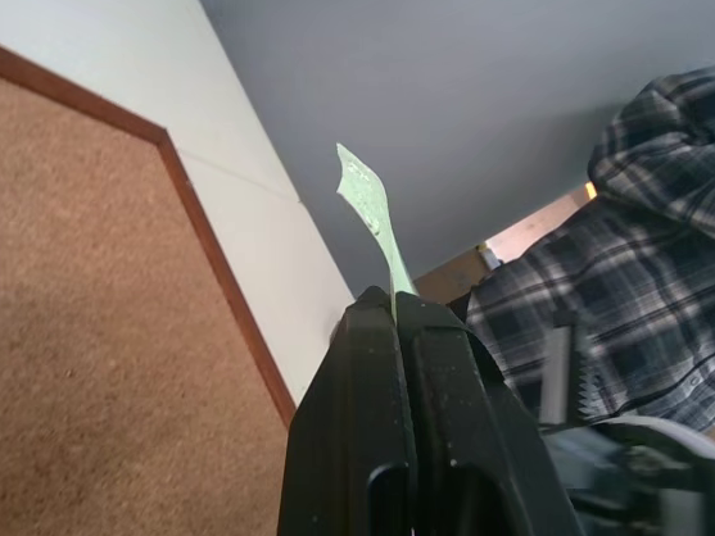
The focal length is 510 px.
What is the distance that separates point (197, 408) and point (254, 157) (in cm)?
37.1

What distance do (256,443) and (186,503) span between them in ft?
0.197

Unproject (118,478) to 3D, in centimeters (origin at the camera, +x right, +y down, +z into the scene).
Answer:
(-7.4, 6.6, 15.3)

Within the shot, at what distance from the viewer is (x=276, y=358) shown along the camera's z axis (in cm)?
31.8

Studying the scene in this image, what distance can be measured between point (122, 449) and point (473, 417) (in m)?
0.140

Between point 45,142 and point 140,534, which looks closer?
point 140,534

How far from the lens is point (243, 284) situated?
334mm

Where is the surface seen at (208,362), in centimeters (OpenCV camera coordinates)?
(-6.9, 4.4, 23.2)

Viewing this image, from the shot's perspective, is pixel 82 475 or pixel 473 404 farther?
pixel 82 475

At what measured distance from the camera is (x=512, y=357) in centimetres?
64.4

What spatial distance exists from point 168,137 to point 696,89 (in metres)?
0.565

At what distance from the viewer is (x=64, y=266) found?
18.0 cm

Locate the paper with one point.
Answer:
[371, 208]

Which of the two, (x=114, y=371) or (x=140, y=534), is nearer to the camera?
(x=140, y=534)

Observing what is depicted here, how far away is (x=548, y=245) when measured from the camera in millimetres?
696

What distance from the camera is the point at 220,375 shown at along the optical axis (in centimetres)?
23.6

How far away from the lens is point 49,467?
0.135 meters

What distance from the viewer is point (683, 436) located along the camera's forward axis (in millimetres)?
140
